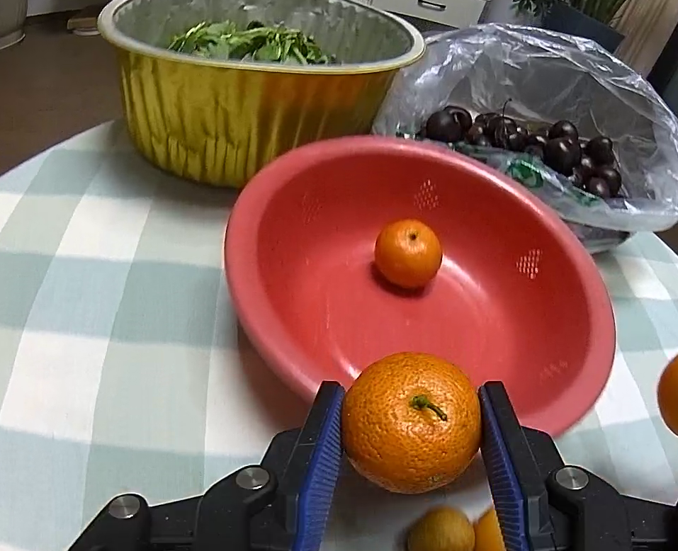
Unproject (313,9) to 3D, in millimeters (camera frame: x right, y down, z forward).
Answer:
(-35, -261, 375)

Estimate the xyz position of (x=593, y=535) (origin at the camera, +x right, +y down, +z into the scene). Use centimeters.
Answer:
(4.2, 4.5, 5.6)

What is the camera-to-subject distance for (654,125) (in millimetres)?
271

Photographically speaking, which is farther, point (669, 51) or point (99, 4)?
point (669, 51)

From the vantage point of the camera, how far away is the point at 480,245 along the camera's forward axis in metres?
0.27

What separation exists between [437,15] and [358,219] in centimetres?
192.7

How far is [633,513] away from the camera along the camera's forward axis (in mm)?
61

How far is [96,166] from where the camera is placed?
28.2 cm

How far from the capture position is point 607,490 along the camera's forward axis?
0.213 ft

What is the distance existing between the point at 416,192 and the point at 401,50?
126 mm

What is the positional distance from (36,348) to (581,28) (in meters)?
2.39

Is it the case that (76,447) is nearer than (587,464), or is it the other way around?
(76,447)

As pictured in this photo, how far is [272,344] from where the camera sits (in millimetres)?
151

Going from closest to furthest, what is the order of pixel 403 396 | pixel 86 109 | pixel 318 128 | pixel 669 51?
pixel 403 396 → pixel 318 128 → pixel 86 109 → pixel 669 51

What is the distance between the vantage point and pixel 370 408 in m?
0.11

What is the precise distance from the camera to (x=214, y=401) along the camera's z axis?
0.625 ft

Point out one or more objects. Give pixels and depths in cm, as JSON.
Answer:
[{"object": "mandarin", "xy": [412, 422], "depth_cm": 10.2}]

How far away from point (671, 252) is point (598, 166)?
0.15 meters
